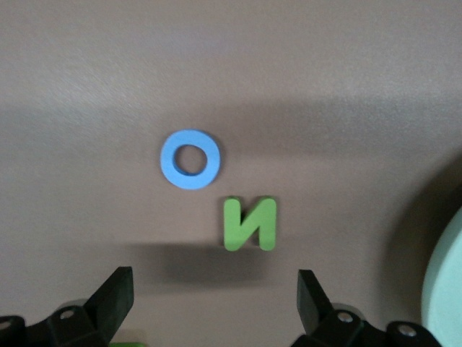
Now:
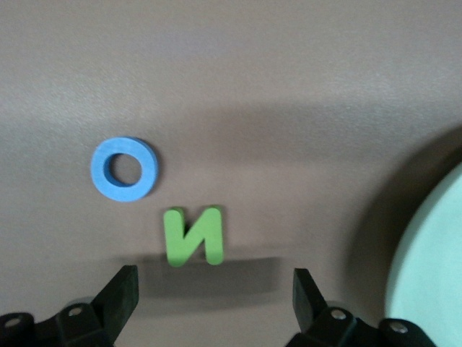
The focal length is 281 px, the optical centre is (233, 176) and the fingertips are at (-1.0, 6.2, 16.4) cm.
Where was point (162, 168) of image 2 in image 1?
[224, 159]
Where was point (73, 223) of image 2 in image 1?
[139, 208]
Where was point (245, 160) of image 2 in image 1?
[299, 155]
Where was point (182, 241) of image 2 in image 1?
[239, 228]
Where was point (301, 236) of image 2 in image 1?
[345, 228]
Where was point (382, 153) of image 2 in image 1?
[427, 154]
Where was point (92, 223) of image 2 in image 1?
[156, 207]
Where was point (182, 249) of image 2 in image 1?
[238, 235]
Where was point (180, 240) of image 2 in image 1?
[237, 227]
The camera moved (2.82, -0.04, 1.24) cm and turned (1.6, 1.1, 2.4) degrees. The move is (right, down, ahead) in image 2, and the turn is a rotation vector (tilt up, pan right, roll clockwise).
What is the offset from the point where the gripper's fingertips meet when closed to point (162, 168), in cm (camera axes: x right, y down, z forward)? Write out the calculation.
Match in image 1: (224, 159)
Lens distortion: small
Corrected for the turn = (224, 159) rotated by (-1.6, -1.1, -2.4) degrees = (218, 167)
Parallax in x = 218 − 162 = 56 px
Pixels from centre = 218 − 233 = -15 px
Depth = (focal length × move right − pixels from centre × move ahead) / parallax = (281 × 2.82 − (-15) × 1.24) / 56 = (792.42 − (-18.6)) / 56 = 811.02 / 56 = 14.5 cm
Right of the camera = (x − centre x) × depth / focal length = (162 − 233) × 14.5 / 281 = -3.7 cm
Down from the camera = (y − centre y) × depth / focal length = (168 − 176) × 14.5 / 281 = -0.4 cm
From the fingertips = (right, down, depth) − fingertips = (-3.7, -0.4, 14.5) − (-1.0, 6.2, 16.4) = (-2.7, -6.6, -1.9) cm
Between the fingers? no
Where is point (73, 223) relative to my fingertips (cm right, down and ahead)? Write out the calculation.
Match in image 1: (139, 208)
Lens distortion: small
Corrected for the turn = (139, 208) rotated by (-1.6, -1.1, -2.4) degrees = (134, 220)
Parallax in x = 134 − 73 = 61 px
Pixels from centre = 134 − 233 = -99 px
Depth = (focal length × move right − pixels from centre × move ahead) / parallax = (281 × 2.82 − (-99) × 1.24) / 61 = (792.42 − (-122.76)) / 61 = 915.18 / 61 = 15.0 cm
Right of the camera = (x − centre x) × depth / focal length = (73 − 233) × 15.0 / 281 = -8.5 cm
Down from the camera = (y − centre y) × depth / focal length = (223 − 176) × 15.0 / 281 = 2.5 cm
From the fingertips = (right, down, depth) − fingertips = (-8.5, 2.5, 15.0) − (-1.0, 6.2, 16.4) = (-7.5, -3.7, -1.4) cm
Between the fingers? no
